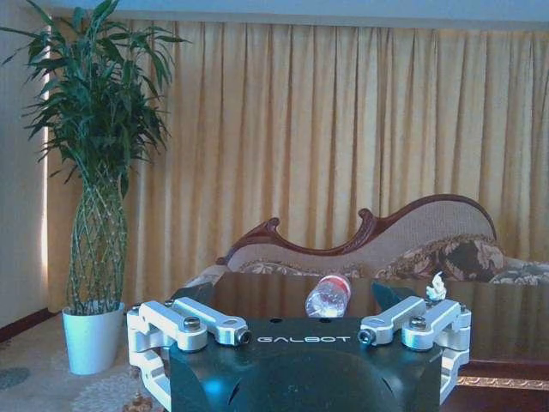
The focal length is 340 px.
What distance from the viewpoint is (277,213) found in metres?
2.566

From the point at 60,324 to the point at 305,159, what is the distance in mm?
2200

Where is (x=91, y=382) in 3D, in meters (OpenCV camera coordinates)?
(-0.984, 0.916, 1.779)

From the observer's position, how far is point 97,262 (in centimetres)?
208.2

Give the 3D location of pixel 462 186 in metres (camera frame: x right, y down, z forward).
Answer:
(1.437, -0.181, 2.590)

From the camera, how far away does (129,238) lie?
2577 millimetres

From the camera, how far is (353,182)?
2.570m

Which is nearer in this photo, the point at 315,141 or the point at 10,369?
the point at 10,369

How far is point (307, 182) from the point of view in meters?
2.585

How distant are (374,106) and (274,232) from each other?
1255 millimetres

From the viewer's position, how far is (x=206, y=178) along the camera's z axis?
2599 mm

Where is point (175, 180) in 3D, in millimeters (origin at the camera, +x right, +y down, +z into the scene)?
(-777, -227, 2598)

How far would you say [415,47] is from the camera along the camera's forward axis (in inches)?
101.35

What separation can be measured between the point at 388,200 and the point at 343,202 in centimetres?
35.6

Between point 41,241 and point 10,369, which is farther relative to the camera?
point 41,241

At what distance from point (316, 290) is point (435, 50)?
268.7cm

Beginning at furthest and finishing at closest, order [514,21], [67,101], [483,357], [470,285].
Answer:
1. [514,21]
2. [67,101]
3. [470,285]
4. [483,357]

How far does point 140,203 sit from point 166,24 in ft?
4.517

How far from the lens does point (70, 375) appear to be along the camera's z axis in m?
1.840

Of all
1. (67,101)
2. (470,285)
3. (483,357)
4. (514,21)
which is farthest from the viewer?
(514,21)

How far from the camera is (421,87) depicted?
2582 millimetres

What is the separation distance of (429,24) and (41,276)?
3.502 metres

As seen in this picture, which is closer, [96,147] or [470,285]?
[470,285]
